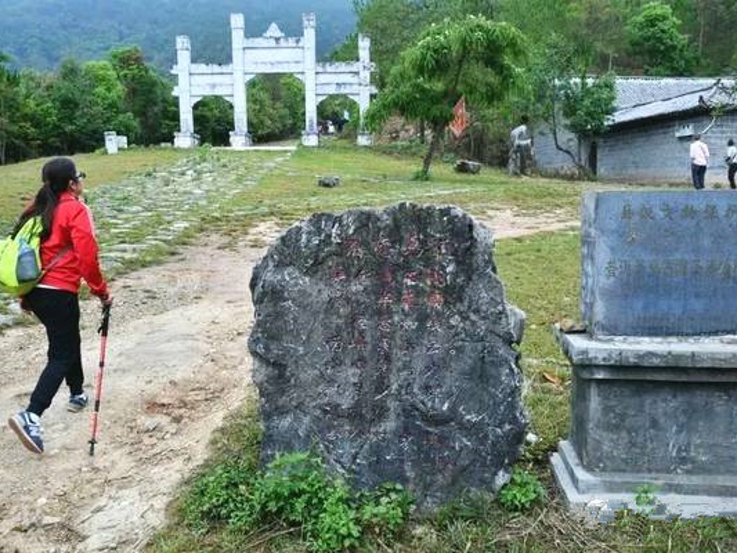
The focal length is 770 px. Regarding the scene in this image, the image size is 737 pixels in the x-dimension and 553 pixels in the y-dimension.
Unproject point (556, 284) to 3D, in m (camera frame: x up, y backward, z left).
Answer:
(-0.08, -7.85, -1.93)

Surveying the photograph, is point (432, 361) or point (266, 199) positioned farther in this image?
point (266, 199)

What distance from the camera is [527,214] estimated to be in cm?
1394

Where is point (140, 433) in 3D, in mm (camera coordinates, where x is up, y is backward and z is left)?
(-908, -4444, 1320)

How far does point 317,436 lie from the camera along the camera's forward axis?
3540 millimetres

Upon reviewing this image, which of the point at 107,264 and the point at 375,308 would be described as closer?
the point at 375,308

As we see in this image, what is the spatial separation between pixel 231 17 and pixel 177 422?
115 ft

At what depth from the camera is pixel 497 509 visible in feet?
11.2

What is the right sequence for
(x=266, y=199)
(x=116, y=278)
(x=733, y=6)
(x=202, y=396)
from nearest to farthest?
(x=202, y=396) < (x=116, y=278) < (x=266, y=199) < (x=733, y=6)

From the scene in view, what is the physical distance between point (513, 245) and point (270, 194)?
7.52m

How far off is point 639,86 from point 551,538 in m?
32.0

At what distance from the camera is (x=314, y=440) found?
3.54 metres

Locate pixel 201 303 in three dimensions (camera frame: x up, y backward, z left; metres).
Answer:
(-0.26, -7.41, 1.61)

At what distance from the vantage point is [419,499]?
3478 millimetres

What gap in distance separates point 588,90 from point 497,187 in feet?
33.5

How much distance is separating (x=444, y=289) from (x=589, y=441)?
0.95 metres

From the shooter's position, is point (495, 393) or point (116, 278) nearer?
point (495, 393)

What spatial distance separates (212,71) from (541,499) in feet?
120

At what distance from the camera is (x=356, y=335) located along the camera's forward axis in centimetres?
349

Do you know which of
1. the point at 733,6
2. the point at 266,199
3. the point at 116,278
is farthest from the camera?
the point at 733,6

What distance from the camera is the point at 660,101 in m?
27.7

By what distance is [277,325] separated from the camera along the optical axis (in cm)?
353

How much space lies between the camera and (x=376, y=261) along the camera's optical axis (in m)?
3.44
